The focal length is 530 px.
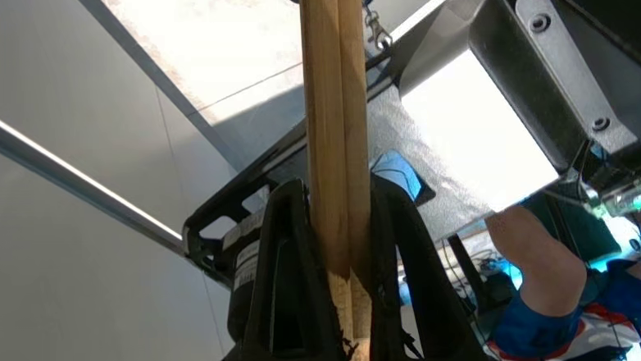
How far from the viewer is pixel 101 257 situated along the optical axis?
51.6 cm

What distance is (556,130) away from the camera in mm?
355

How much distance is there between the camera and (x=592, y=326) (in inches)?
52.42

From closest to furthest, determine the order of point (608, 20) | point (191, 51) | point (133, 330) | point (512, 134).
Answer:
1. point (608, 20)
2. point (512, 134)
3. point (133, 330)
4. point (191, 51)

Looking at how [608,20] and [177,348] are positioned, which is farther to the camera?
[177,348]

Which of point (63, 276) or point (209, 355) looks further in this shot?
point (209, 355)

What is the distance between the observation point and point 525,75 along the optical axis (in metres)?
0.332

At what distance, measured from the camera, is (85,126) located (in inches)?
24.45

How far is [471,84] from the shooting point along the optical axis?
12.68 inches

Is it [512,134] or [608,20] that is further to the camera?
[512,134]

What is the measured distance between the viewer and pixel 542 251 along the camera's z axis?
1.138 meters

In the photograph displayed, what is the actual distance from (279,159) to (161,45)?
67.5cm

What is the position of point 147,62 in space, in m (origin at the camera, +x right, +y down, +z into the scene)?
(-0.320, -0.213, 0.974)

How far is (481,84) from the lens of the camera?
0.321m

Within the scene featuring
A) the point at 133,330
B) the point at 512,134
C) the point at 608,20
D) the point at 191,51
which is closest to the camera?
the point at 608,20

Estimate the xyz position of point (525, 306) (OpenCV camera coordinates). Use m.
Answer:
(0.442, 0.275, 1.155)

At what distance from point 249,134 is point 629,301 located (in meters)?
0.990

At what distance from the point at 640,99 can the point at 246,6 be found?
82.7 centimetres

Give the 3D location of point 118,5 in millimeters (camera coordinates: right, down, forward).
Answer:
(-333, -285, 874)

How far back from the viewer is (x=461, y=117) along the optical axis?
33.9cm

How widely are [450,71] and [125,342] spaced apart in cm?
37.9

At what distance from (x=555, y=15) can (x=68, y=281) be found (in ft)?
1.372

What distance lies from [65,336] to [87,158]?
240 mm
